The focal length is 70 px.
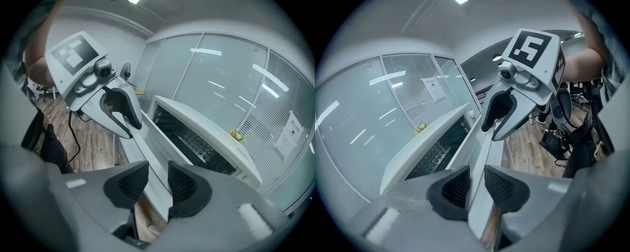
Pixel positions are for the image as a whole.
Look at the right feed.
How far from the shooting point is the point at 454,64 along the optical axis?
69.11 inches

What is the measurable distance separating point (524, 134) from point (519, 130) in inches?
7.08

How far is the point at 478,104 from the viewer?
2.515 meters

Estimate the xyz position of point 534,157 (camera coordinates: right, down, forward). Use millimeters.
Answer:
(834, 417, 808)

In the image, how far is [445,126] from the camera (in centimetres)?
20.9

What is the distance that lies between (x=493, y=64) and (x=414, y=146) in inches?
221.80

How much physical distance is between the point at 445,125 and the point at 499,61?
18.403 feet

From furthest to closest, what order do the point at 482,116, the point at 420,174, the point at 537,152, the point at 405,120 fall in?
the point at 537,152
the point at 405,120
the point at 420,174
the point at 482,116

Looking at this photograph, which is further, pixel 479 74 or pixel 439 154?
pixel 479 74

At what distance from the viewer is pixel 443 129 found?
0.664 ft

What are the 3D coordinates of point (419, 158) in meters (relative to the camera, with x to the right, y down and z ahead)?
(-0.120, 0.068, 0.135)

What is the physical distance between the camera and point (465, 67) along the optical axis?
13.337 ft

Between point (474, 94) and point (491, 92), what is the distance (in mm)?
2444

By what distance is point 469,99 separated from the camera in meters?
2.161

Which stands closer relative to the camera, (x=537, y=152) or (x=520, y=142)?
(x=537, y=152)

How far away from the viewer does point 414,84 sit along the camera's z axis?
2.814 feet

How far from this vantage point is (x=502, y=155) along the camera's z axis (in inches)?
13.13
